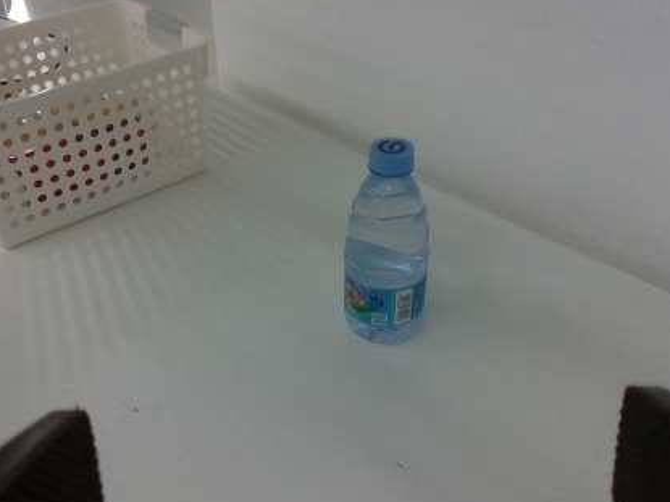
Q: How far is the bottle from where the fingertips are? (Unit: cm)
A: Looks like 41.6 centimeters.
